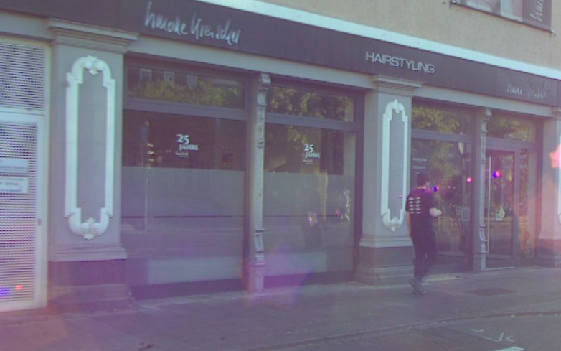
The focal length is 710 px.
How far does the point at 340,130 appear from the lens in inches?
466

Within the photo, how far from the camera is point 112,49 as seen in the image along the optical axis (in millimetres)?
8844

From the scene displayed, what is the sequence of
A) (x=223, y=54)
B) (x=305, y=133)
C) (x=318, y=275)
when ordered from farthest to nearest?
(x=305, y=133)
(x=318, y=275)
(x=223, y=54)

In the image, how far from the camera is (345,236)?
1145 cm

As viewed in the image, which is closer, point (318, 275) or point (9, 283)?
point (9, 283)

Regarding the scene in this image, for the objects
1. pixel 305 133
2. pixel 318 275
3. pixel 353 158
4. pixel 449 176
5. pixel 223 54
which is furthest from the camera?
pixel 449 176

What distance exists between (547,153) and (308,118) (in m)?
6.18

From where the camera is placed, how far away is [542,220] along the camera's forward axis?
14.3m

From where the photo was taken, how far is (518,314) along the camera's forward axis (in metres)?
8.86

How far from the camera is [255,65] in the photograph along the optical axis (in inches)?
395

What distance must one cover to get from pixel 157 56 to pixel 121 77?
0.77 m

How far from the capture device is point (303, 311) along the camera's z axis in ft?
28.2

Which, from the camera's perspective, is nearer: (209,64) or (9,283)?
(9,283)

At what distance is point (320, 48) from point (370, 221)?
2.79m

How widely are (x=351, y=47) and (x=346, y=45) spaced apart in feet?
0.28

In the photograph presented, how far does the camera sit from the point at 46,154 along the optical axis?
8.65 meters

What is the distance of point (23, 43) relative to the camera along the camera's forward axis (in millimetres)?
8512

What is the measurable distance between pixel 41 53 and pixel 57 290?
263cm

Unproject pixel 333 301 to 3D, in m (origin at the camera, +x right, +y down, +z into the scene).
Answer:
(0.70, 1.59, 9.33)

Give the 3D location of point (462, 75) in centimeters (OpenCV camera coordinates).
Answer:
(322, -171, 1233)

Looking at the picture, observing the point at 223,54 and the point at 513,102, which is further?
the point at 513,102

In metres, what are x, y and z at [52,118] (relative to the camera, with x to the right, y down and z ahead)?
(-2.60, -0.63, 8.64)

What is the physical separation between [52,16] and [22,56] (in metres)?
0.58
